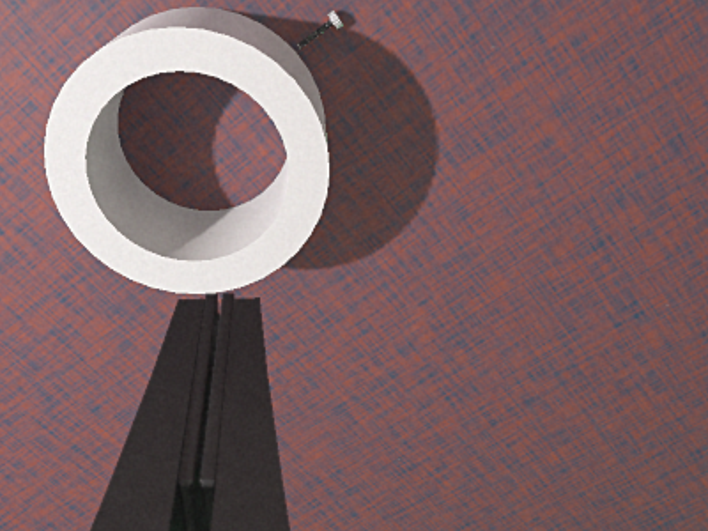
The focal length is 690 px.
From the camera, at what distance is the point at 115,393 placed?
358 millimetres

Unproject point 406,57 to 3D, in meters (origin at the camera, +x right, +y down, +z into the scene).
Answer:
(0.022, -0.087, 0.283)

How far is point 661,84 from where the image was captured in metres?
0.297

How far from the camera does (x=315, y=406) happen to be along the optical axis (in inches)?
14.56

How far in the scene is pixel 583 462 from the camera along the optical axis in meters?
0.399

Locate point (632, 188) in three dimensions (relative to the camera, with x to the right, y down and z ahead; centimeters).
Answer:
(12.5, -3.6, 32.0)

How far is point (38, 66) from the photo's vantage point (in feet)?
0.898

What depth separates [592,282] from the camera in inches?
13.50

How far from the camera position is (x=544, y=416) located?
0.382 meters

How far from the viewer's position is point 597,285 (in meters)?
0.344
